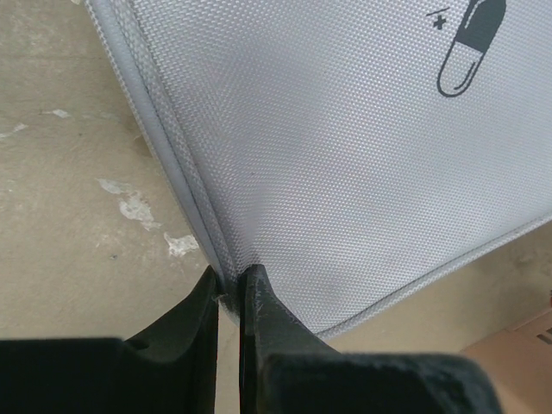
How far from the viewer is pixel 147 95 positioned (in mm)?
110

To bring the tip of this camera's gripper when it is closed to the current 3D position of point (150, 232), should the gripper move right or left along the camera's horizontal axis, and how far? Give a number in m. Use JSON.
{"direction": "left", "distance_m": 0.058}

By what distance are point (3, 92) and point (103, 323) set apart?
0.136m

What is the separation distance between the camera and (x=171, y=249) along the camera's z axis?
21.9 cm

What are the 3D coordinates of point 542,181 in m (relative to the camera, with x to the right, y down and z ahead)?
(0.132, -0.013, 0.189)

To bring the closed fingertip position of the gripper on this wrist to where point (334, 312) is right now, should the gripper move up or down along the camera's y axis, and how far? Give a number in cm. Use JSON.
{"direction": "down", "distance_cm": 2.1}

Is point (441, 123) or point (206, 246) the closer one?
point (206, 246)

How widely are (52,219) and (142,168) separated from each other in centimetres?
5.3

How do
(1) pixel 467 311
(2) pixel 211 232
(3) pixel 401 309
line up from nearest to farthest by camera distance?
(2) pixel 211 232
(3) pixel 401 309
(1) pixel 467 311

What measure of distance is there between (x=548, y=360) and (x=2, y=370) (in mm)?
440

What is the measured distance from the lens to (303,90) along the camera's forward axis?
0.133 m

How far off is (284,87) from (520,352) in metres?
0.373

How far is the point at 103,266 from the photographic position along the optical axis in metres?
0.206

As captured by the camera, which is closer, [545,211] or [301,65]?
[301,65]

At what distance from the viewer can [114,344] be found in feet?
0.107

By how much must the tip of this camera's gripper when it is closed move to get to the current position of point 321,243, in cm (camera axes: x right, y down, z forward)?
(3.3, -1.1, 0.7)

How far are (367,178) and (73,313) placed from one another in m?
0.179

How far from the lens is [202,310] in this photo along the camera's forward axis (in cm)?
9.5

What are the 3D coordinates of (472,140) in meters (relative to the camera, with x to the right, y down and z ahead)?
(0.086, -0.029, 0.167)

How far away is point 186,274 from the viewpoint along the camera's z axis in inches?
8.97

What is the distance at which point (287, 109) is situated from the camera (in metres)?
0.133

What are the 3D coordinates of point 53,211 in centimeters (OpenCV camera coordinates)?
(-11.6, 0.2, 18.6)

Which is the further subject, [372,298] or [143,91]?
[372,298]

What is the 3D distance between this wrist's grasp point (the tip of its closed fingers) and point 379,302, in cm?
7.2

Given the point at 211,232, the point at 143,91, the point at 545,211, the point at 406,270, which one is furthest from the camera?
the point at 545,211

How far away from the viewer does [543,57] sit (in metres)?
0.165
